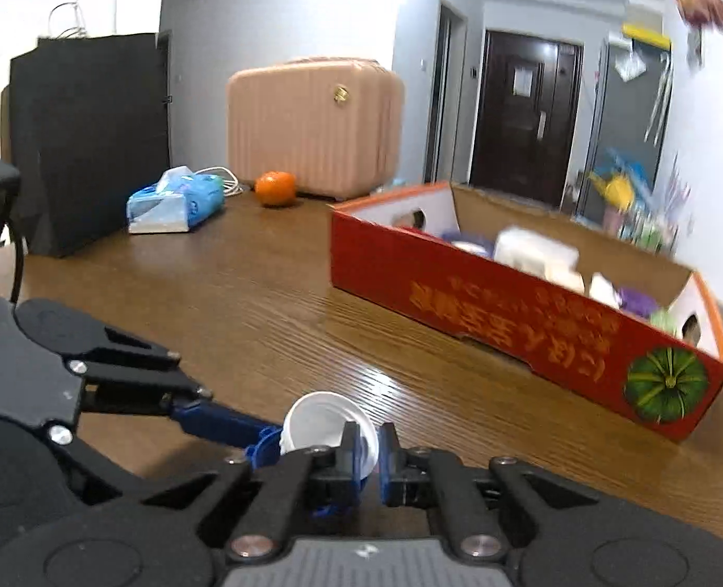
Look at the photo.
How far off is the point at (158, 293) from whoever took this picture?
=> About 1.1 feet.
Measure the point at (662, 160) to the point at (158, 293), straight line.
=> About 9.9 feet.
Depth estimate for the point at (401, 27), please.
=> About 8.0 feet.
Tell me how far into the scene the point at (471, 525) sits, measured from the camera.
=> About 0.2 feet.
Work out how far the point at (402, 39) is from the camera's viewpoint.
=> About 8.3 feet.
